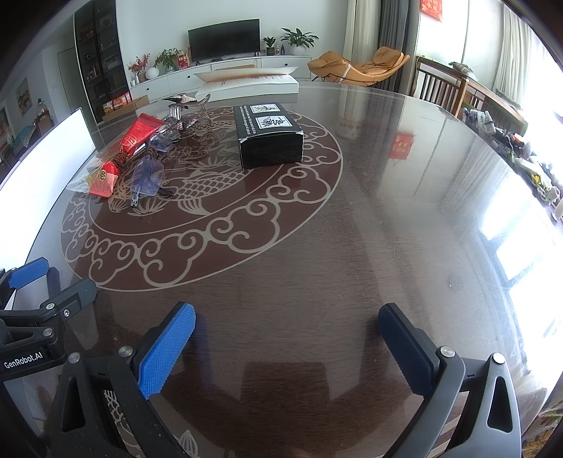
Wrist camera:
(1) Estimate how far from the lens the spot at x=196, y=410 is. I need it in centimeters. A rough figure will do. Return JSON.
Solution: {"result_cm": 8}
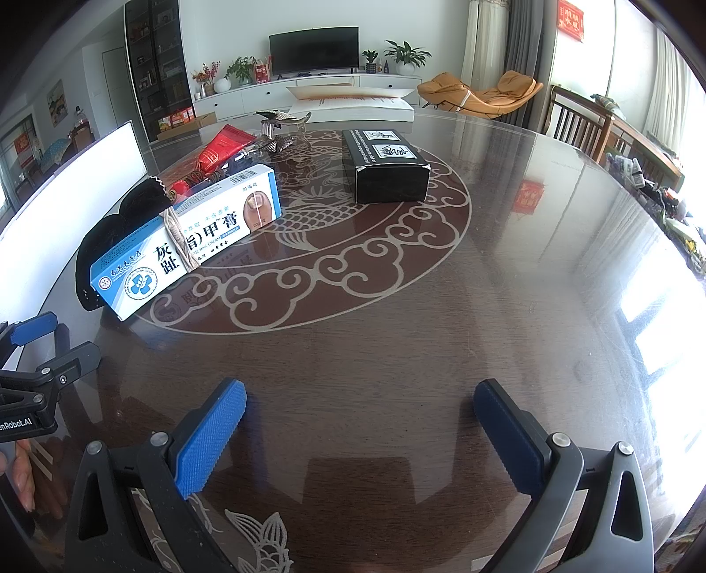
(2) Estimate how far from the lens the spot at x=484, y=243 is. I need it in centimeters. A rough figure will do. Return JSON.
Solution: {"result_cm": 17}
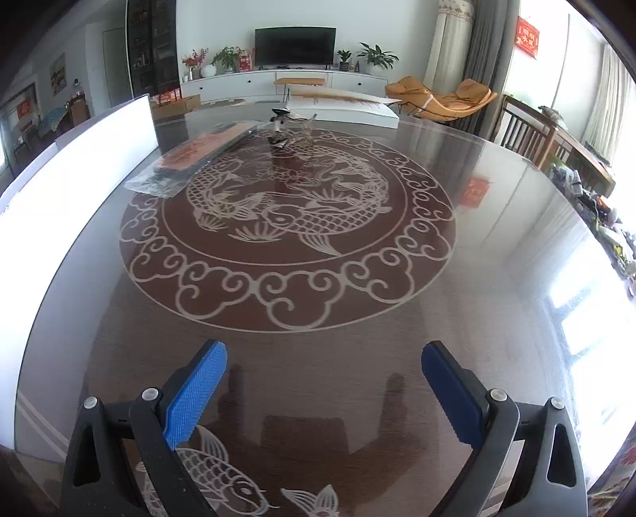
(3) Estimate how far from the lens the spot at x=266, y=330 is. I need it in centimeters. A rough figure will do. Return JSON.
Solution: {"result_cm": 14}
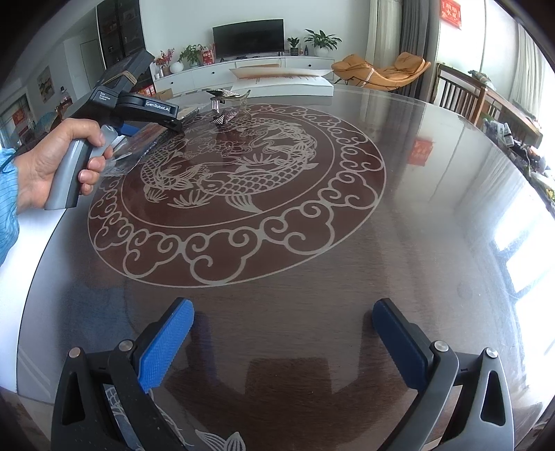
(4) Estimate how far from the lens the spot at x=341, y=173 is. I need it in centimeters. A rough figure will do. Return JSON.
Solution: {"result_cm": 19}
